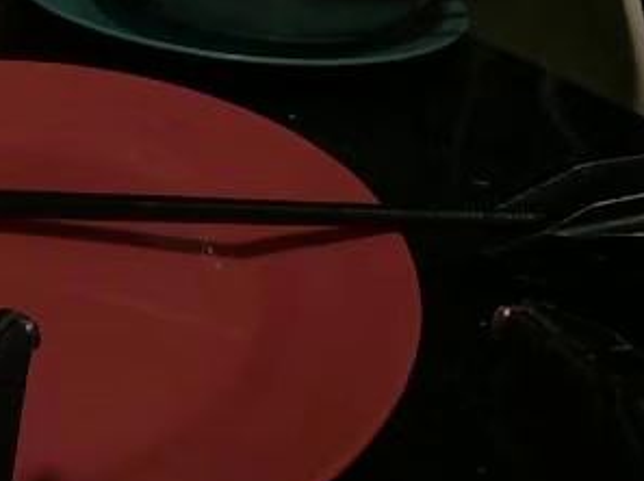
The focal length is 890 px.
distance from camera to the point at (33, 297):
212 millimeters
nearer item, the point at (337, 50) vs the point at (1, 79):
The point at (1, 79)
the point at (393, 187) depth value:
292 millimeters
